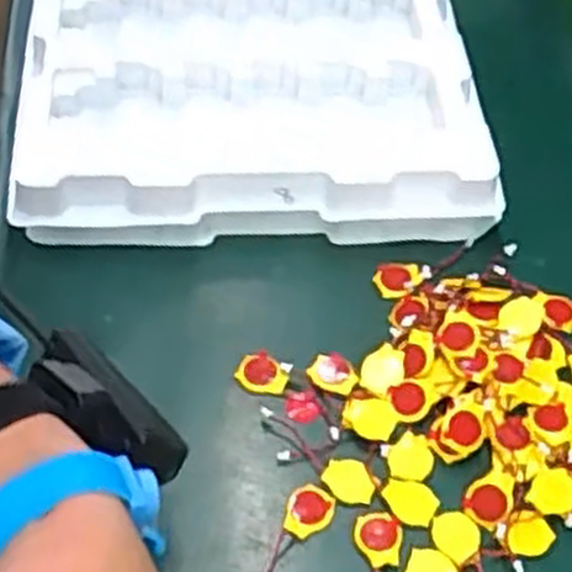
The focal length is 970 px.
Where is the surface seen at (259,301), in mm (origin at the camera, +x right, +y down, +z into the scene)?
(-14, 8, 499)

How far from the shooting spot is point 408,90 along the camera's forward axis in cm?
55.6

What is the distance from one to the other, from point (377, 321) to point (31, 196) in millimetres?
183

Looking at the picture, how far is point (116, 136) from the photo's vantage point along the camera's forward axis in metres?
0.546

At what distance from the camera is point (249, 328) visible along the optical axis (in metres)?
0.486

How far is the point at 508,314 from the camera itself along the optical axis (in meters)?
0.467

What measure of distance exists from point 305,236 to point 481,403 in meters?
0.135

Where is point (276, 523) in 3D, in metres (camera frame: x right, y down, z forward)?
(-0.004, 0.102, 0.413)

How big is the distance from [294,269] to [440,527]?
162 millimetres

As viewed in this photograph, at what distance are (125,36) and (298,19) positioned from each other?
109mm

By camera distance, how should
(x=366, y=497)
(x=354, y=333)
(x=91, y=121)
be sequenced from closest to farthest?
(x=366, y=497) → (x=354, y=333) → (x=91, y=121)

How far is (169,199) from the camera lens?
48.5cm

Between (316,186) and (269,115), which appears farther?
(269,115)

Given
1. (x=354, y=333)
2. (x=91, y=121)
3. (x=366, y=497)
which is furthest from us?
(x=91, y=121)

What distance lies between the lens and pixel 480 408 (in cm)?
43.7

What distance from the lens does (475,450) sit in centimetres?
43.1

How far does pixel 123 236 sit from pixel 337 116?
145mm

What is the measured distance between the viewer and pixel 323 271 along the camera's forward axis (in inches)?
20.03

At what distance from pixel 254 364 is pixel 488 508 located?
0.126 m

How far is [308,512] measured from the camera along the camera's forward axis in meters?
0.416

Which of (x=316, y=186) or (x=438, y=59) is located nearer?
(x=316, y=186)

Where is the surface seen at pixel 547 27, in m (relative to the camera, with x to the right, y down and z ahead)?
(0.184, -0.181, 0.681)

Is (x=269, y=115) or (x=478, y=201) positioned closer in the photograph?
(x=478, y=201)
